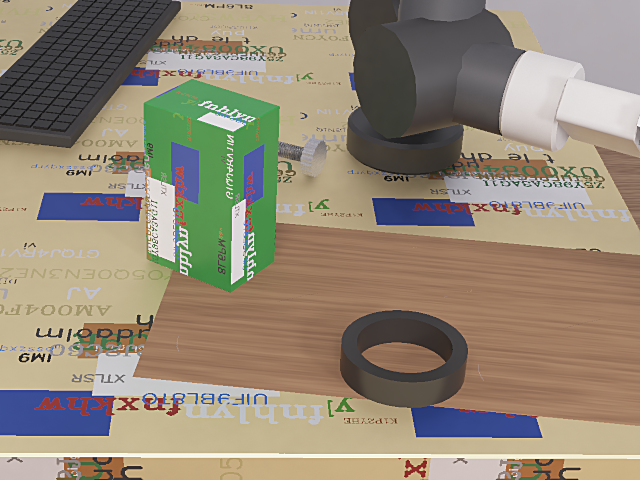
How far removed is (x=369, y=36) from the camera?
1055 millimetres

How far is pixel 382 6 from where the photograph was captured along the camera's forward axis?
1.26 m

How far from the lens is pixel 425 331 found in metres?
1.06

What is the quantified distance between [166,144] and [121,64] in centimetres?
45.5

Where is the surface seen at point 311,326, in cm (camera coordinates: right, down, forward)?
(-0.7, 7.2, 108.3)

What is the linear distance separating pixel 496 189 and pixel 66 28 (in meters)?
0.61

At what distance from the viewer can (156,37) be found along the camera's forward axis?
1.62m

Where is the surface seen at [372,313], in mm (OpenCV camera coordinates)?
(43, 60, 1061)

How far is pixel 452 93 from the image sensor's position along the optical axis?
1.03 m

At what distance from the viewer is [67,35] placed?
5.184 feet

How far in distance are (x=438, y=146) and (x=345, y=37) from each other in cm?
38.9

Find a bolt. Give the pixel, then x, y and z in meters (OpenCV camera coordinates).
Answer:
(306, 155), at (-0.014, -0.085, 1.300)

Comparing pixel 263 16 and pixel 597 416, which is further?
pixel 263 16

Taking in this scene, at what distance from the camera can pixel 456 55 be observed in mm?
1032

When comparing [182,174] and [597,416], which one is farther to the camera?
[182,174]

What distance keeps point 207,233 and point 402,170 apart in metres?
0.29

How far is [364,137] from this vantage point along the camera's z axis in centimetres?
133.3
